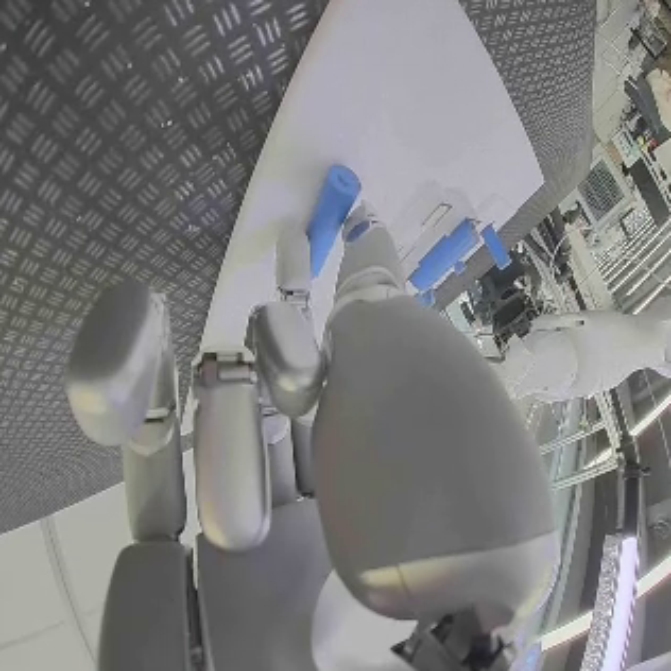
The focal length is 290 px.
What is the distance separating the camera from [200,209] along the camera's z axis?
9.6 cm

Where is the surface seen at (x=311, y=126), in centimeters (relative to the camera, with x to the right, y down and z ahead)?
(-0.9, -5.8, 8.9)

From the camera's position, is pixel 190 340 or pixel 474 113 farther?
pixel 190 340

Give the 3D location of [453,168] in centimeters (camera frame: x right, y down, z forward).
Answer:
(7.3, -8.3, 15.6)

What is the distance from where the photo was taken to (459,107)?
0.115m

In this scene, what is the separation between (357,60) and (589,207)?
2748 millimetres

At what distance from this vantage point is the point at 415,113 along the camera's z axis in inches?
4.17

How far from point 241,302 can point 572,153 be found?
434 millimetres

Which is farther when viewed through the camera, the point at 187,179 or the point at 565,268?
the point at 565,268

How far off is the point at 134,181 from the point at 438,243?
7.53 inches

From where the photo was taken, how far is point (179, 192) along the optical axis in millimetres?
84

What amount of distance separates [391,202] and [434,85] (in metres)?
0.060

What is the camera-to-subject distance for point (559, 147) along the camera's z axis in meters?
0.230

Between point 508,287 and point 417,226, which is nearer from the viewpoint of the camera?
point 417,226

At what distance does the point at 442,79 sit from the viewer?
0.096 meters

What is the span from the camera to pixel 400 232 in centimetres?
17.7

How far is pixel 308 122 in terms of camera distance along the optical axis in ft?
0.286
